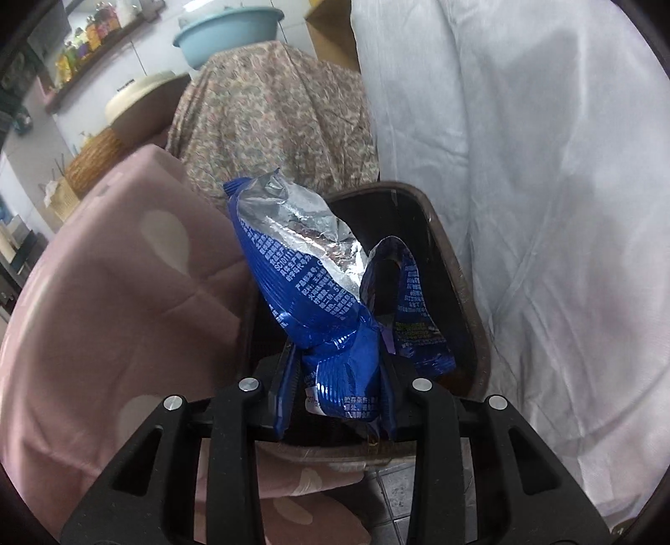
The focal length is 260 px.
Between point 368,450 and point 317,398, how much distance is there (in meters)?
0.089

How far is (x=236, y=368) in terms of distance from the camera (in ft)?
0.688

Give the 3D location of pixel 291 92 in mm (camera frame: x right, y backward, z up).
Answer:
(-112, -531, 449)

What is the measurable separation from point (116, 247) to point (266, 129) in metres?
0.570

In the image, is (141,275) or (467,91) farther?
(467,91)

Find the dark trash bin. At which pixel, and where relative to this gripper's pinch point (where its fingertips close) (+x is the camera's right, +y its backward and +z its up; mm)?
[452, 260], offset (102, -82, 46)

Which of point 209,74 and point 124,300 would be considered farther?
point 209,74

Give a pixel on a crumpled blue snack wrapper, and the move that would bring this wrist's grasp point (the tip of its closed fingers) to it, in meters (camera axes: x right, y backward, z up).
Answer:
(293,268), offset (-0.016, 0.037, 0.037)

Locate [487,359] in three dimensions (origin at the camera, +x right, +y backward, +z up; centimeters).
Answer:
(10.7, -15.1, -6.2)

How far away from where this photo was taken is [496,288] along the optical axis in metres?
0.218

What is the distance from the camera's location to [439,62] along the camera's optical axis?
202mm

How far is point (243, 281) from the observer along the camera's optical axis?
0.291 m

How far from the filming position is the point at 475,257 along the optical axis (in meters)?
0.257

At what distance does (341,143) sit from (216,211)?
1.711 ft

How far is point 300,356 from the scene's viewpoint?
102 millimetres

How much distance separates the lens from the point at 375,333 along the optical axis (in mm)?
100

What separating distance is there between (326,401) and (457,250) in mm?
302

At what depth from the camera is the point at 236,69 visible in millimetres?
451

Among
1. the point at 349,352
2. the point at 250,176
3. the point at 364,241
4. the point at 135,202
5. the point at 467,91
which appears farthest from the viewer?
the point at 250,176
